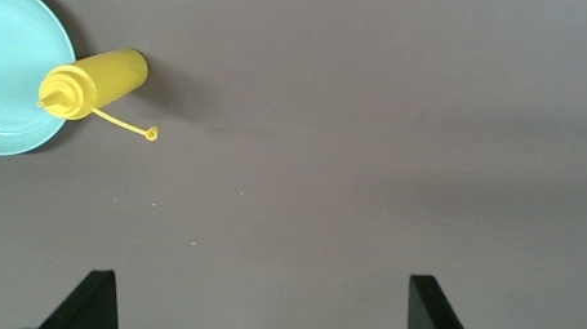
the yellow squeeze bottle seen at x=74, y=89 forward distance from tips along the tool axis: 0.255 m
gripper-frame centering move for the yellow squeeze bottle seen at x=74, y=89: Left 0.173 m, up 0.043 m
